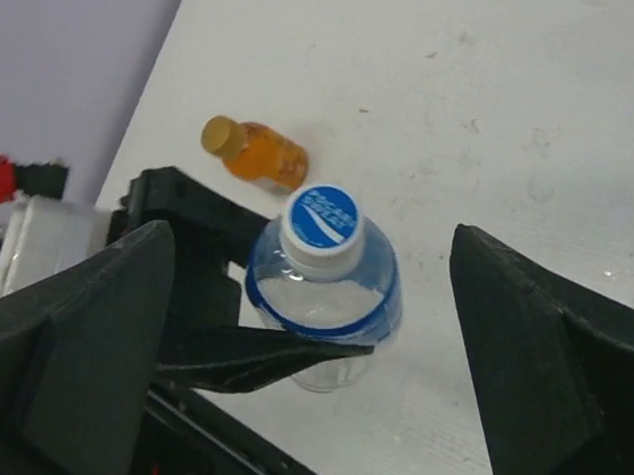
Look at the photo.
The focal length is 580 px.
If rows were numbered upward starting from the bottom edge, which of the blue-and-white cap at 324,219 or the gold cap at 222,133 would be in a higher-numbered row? the gold cap
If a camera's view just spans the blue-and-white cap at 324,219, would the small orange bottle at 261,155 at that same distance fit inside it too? no
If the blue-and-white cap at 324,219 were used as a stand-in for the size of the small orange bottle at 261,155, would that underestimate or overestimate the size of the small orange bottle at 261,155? underestimate
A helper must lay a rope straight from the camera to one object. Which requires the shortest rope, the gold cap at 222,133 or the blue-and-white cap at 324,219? the blue-and-white cap
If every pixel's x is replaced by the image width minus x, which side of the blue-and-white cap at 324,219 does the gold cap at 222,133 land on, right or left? right
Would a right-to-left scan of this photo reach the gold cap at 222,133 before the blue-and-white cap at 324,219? no
